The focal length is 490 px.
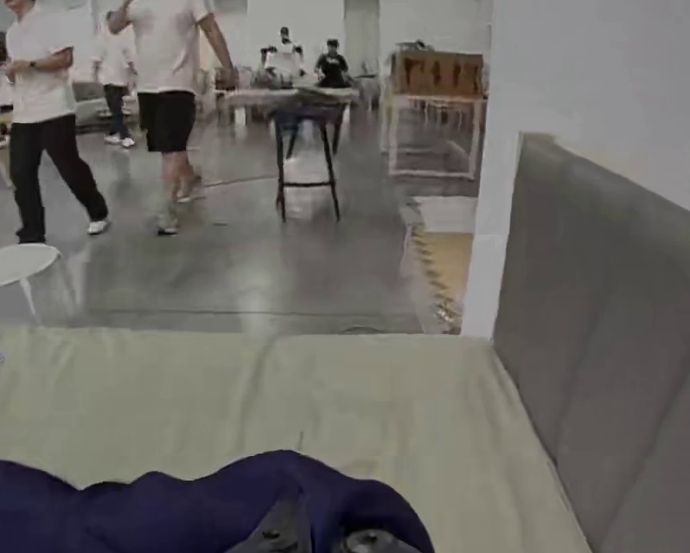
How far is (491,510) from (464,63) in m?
3.825

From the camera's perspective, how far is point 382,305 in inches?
82.10

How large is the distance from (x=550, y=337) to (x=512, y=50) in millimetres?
649

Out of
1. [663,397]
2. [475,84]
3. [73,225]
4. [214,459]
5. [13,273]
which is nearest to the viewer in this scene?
[663,397]

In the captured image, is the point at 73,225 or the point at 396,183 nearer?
the point at 73,225

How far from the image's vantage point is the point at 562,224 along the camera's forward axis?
0.593 metres

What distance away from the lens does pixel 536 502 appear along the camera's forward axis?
544 millimetres

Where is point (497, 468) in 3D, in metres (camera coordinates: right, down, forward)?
(0.204, 0.252, 0.599)

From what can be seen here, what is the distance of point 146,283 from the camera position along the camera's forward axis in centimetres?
228.4

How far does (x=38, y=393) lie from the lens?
0.687m

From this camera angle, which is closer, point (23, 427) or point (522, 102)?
point (23, 427)

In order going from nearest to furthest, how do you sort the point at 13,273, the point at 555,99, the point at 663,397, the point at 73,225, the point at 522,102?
the point at 663,397 < the point at 555,99 < the point at 522,102 < the point at 13,273 < the point at 73,225

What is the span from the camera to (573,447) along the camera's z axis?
53.0cm

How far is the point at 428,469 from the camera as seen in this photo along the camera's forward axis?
0.600 metres

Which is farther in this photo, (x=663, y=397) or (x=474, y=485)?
(x=474, y=485)

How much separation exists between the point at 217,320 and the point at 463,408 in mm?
1470

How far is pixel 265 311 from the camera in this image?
6.788 ft

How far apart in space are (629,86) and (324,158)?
8.080ft

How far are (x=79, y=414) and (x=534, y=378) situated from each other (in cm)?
67.7

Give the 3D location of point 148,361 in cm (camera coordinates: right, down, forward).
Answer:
(-33.8, 14.5, 79.4)

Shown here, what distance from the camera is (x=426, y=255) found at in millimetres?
2474

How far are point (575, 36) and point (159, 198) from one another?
339.0 cm

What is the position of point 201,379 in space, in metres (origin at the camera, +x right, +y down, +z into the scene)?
(-0.230, 0.164, 0.754)
